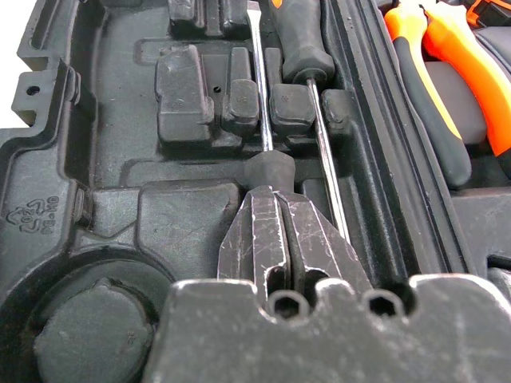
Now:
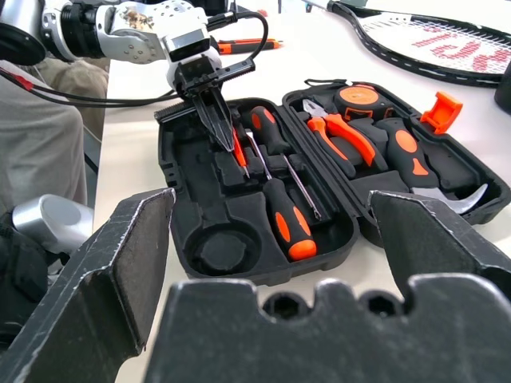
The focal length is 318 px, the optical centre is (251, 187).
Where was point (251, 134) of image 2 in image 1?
[256, 16]
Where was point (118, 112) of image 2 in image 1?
out of view
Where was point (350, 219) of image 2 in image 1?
hidden
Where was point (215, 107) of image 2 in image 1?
out of view
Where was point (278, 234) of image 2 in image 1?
hidden
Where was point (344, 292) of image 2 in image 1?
on the gripper
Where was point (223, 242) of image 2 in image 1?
[104, 314]
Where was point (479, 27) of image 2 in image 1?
out of view
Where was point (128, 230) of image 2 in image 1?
moved
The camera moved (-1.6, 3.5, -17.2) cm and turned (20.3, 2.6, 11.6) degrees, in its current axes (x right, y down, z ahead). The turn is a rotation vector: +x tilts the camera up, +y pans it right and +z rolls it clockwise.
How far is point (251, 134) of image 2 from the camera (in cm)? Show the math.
In image 1: (256, 16)
Lens distortion: small
Corrected for the turn = (256, 16) rotated by (-20.3, -2.6, -11.6) degrees = (222, 145)
Shift in x = 222 - 251 = -29 px
Pixels from centre = 222 - 251 = -29 px
Depth = (focal length * move right - pixels from centre * move ahead) / shift = (318 * (-1.6) - (-29) * (-17.2)) / (-29) = (-508.8 - 498.8) / (-29) = -1007.6 / (-29) = 34.7 cm
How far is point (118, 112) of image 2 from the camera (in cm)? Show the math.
In image 1: out of view, so can't triangulate
Depth by eye: about 42.9 cm
